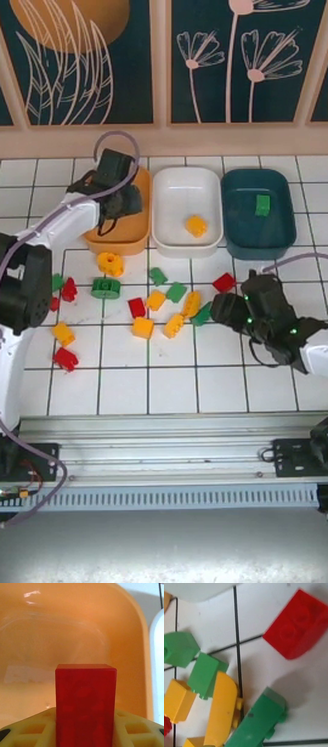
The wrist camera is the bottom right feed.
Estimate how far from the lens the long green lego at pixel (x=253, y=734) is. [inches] 5.7
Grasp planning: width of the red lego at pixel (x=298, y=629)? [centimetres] 4.7
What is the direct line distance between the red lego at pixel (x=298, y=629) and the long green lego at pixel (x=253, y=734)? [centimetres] 8.3
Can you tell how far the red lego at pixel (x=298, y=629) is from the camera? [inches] 5.8
